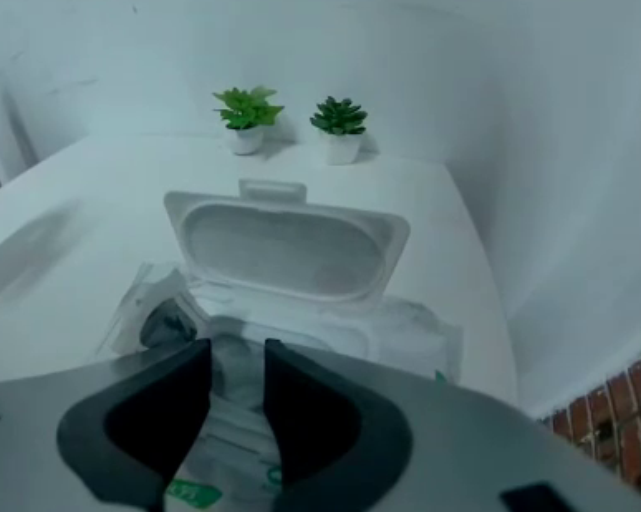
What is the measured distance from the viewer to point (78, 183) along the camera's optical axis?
254 millimetres

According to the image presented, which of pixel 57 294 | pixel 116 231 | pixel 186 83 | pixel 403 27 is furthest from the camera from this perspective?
pixel 186 83

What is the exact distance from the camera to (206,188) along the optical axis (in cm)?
27.0

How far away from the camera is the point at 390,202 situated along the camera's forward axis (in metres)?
0.28

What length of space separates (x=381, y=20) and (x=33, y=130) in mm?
997

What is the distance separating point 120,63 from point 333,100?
0.41 metres

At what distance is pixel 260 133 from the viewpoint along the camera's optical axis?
316mm

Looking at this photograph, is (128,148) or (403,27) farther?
(128,148)

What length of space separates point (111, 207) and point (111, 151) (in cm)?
22.1

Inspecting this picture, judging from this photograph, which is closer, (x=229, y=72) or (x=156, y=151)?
(x=229, y=72)

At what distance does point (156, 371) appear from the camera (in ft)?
0.23

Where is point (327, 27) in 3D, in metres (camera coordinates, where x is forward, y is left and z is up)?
(0.250, -0.029, 0.287)

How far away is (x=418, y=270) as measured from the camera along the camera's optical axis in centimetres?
21.9

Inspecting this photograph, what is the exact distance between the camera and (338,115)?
28.5cm

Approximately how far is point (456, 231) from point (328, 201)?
0.14 meters

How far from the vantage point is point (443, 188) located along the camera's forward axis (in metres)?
0.32

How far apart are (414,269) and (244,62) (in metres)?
0.35

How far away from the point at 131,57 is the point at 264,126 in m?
0.30

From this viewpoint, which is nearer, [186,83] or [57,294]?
[57,294]

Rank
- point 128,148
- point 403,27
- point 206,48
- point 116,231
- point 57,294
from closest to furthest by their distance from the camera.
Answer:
point 57,294
point 116,231
point 403,27
point 206,48
point 128,148

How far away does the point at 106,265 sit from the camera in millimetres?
172

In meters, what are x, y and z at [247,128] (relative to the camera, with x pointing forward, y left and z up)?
(0.298, 0.091, 0.172)

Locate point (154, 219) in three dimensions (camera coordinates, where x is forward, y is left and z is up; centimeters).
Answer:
(22.2, 17.3, 3.5)
